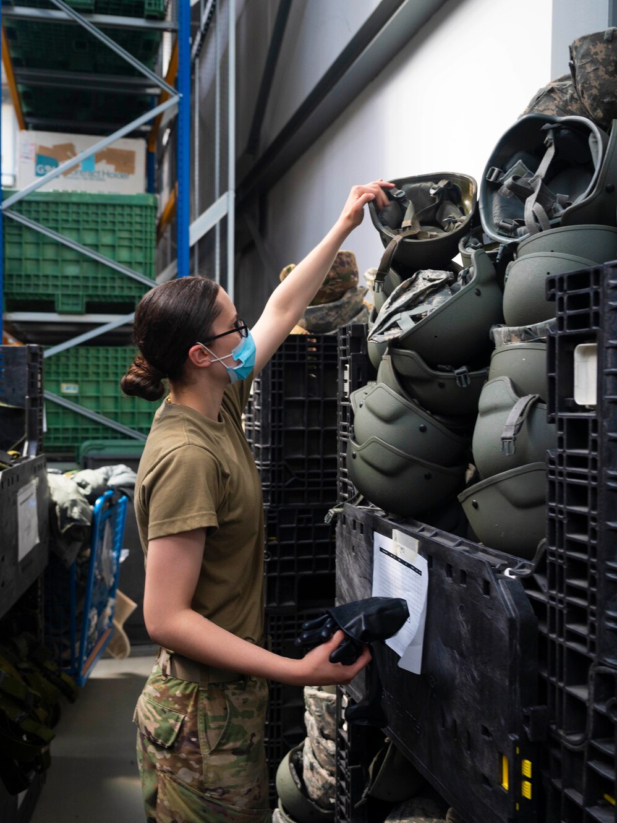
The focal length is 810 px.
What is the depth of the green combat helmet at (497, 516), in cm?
144.4
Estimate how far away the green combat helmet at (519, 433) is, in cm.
146.2
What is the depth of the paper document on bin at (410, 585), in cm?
158.3
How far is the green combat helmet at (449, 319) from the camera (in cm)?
170.8
